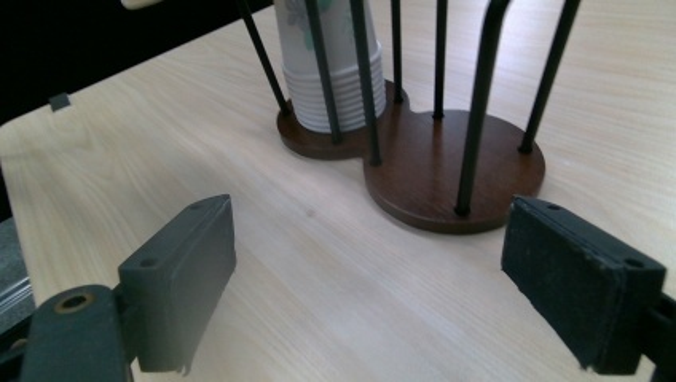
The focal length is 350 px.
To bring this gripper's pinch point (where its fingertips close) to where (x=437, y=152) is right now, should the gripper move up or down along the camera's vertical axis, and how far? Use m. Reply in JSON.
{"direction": "up", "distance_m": 0.034}

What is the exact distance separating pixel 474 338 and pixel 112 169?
0.987 feet

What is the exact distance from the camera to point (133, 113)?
1.192ft

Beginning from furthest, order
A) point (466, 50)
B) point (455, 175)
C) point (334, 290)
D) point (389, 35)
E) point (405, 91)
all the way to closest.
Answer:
point (389, 35), point (466, 50), point (405, 91), point (455, 175), point (334, 290)

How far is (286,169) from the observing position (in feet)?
0.83

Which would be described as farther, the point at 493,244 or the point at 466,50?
the point at 466,50

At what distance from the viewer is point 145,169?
0.932 ft

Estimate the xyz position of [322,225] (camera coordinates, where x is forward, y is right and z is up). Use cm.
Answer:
(20.8, -0.8, -2.0)

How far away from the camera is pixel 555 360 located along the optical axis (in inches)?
5.36

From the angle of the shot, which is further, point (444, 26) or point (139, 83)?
point (139, 83)

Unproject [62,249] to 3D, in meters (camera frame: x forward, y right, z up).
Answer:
(0.233, -0.186, -0.039)

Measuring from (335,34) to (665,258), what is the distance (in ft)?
0.67

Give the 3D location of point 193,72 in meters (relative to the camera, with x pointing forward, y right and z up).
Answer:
(0.414, -0.172, 0.144)

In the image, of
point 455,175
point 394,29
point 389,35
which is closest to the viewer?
point 455,175

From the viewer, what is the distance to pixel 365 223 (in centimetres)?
20.3

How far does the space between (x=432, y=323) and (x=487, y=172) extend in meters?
0.10

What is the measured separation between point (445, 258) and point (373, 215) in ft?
0.16

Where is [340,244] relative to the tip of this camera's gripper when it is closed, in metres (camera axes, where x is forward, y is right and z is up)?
(0.083, -0.007, -0.022)

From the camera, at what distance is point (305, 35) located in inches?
8.22

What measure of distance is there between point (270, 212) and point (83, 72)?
22.03 inches

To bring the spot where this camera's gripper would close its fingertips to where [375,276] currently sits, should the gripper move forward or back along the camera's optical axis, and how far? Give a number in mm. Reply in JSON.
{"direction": "forward", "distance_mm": 65}

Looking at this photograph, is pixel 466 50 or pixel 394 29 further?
pixel 466 50

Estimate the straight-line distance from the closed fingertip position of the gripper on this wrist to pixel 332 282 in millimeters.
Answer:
78

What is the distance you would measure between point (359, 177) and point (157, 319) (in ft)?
0.60

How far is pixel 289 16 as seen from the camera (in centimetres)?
20.6

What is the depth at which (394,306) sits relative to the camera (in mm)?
164

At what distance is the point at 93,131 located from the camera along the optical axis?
1.153 feet
